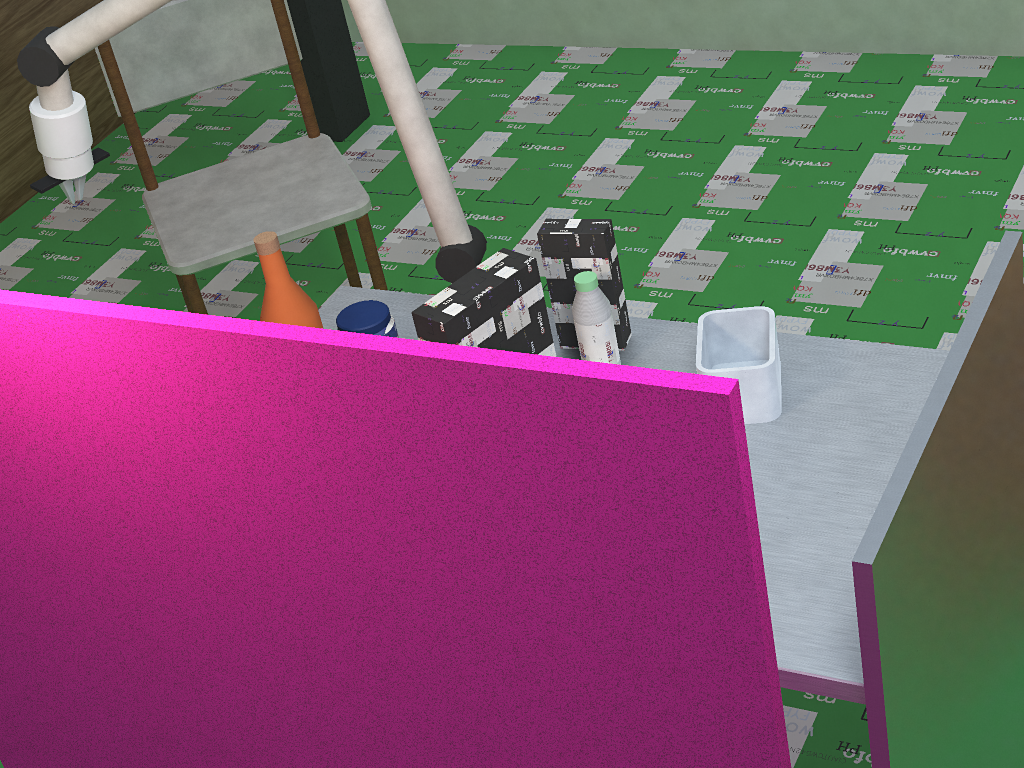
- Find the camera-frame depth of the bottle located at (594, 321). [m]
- 2.27 metres
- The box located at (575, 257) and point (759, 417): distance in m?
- 0.33 metres
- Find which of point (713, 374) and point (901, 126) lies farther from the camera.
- point (901, 126)
